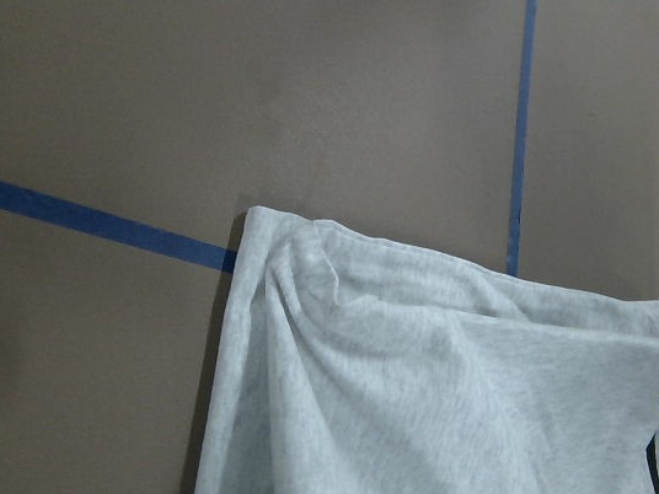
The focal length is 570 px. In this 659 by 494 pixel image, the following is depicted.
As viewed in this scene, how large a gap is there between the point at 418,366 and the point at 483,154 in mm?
151

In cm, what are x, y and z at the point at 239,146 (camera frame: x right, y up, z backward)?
(-4.1, 4.6, -26.1)

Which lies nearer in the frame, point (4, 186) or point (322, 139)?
point (4, 186)

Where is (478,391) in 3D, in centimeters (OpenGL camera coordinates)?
(7.0, -6.8, -26.7)

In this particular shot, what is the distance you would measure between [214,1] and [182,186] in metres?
0.091

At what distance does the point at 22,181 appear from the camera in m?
0.214

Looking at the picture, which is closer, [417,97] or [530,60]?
[417,97]

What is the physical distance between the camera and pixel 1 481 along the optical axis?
0.645 feet

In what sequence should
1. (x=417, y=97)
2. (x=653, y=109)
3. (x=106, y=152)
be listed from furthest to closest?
1. (x=653, y=109)
2. (x=417, y=97)
3. (x=106, y=152)

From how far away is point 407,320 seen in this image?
10.07 inches

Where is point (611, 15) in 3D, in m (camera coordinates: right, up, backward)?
(0.228, 0.188, -0.451)

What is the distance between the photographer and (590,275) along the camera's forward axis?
0.384 m

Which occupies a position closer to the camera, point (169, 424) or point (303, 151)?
point (169, 424)

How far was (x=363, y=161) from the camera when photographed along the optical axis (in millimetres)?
297

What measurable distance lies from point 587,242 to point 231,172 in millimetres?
258

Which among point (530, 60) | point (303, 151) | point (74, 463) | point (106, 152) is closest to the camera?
point (74, 463)

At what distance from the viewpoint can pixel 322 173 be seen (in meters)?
0.284

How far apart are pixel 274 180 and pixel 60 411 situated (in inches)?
5.08

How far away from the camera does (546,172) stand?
37.6cm

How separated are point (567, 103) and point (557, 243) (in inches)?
4.18

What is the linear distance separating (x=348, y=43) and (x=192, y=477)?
0.223m

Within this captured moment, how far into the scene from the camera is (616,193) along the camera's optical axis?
1.363 ft

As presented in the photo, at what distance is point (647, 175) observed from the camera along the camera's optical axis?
0.442 meters
